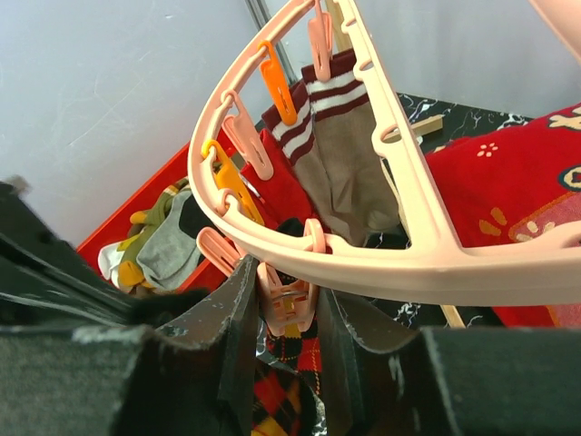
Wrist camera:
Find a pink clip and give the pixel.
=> column 290, row 304
